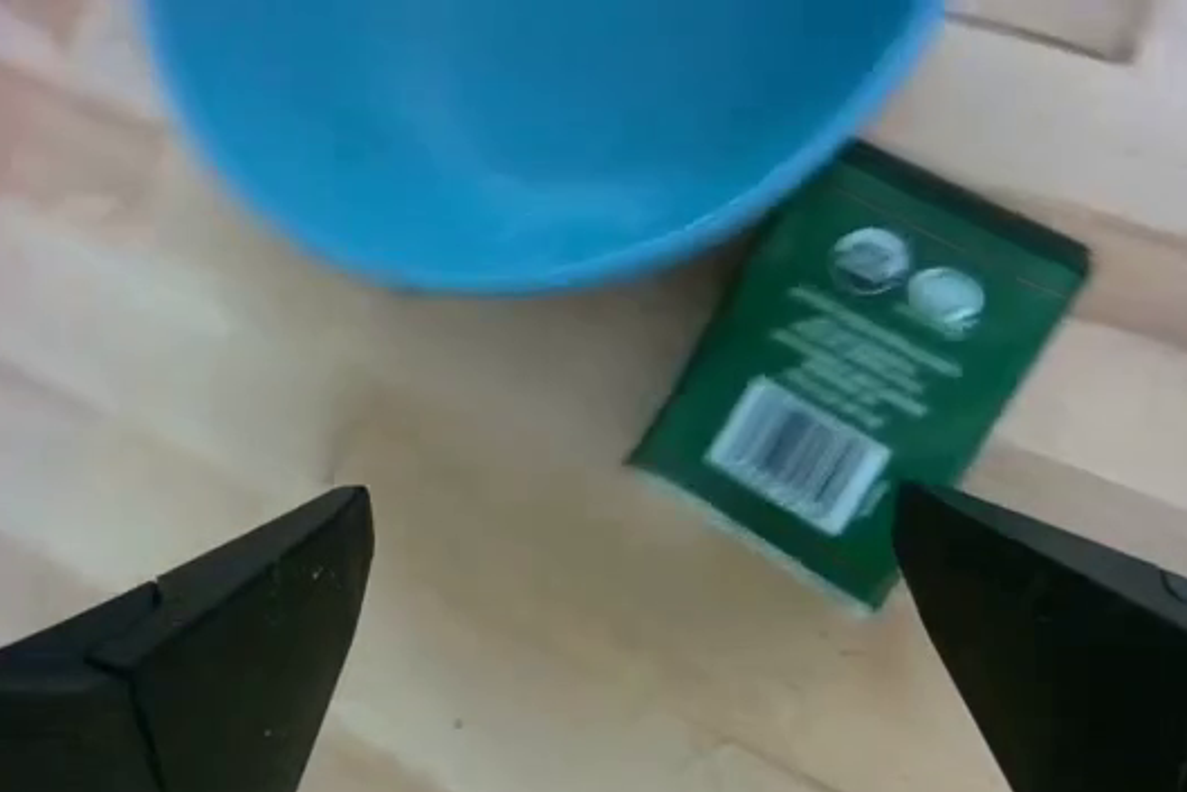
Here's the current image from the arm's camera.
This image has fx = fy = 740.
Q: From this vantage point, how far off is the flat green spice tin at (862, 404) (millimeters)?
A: Looks like 140 mm.
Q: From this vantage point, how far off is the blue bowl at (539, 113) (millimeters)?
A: Looks like 185 mm.
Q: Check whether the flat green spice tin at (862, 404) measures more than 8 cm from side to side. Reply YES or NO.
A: NO
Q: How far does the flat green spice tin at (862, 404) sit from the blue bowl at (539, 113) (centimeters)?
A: 10.7 cm
